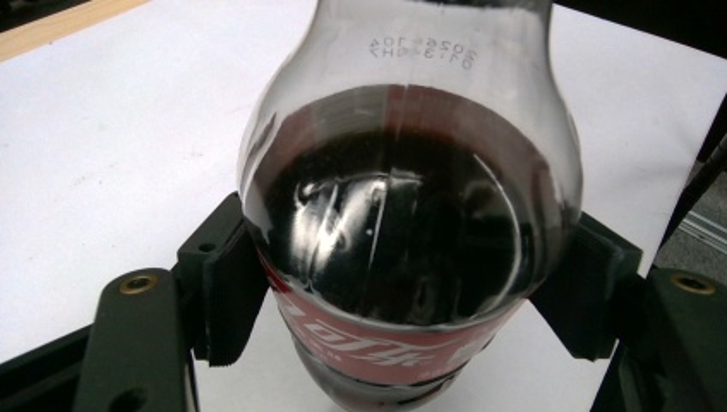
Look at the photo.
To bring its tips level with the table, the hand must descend 9.9 cm.
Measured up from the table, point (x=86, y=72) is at 0.0 cm.
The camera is 19.6 cm above the table.
